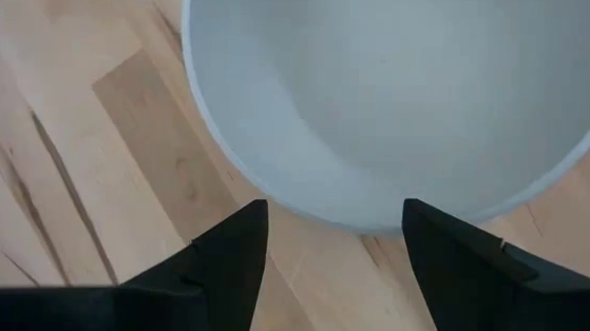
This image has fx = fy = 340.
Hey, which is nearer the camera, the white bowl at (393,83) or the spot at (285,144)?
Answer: the spot at (285,144)
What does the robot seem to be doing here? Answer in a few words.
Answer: Reaching for a bowl
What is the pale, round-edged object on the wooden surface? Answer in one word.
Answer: Bowl
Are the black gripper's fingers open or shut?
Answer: The gripper's fingers are open, with a gap between them.
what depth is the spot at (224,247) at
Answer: approx. 7.3 cm
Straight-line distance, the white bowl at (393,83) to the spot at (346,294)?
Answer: approx. 12.9 cm
